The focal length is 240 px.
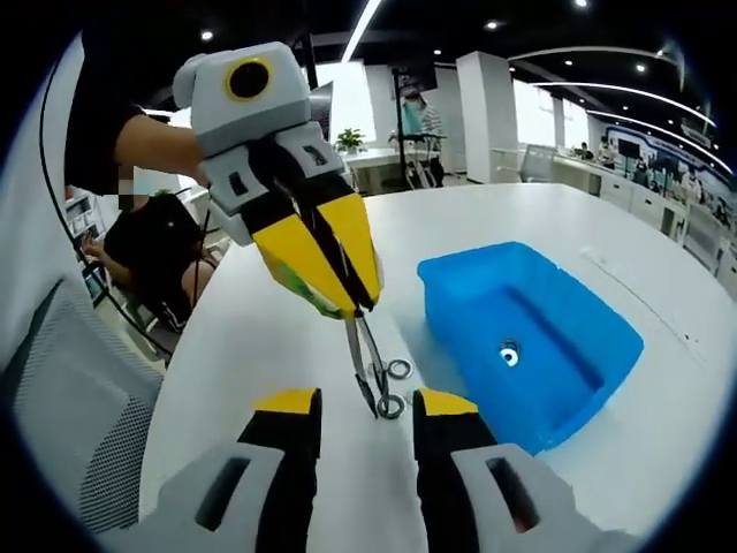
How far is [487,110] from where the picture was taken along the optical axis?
2800 millimetres

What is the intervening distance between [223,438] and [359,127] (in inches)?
175.30

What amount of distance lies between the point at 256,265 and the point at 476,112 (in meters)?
4.283

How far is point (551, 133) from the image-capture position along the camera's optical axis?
342.8cm

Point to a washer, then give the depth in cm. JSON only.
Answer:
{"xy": [390, 406], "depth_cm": 14.7}

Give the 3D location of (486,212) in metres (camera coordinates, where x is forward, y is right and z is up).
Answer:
(0.436, 0.234, 0.138)

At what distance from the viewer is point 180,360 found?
0.191m

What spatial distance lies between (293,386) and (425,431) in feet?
0.417

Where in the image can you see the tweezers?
[365, 356]

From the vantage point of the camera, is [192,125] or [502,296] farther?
[502,296]

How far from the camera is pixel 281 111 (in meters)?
0.114

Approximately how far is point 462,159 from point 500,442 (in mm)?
4929

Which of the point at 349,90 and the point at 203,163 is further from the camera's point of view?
the point at 349,90

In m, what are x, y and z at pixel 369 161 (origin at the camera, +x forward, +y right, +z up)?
(1.899, -0.008, 1.016)

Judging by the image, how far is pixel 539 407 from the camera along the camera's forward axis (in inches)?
4.66

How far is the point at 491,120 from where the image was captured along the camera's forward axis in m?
2.897

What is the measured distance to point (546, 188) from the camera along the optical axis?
64.0 centimetres

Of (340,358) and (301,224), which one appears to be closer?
(301,224)

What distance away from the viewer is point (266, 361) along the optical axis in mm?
191
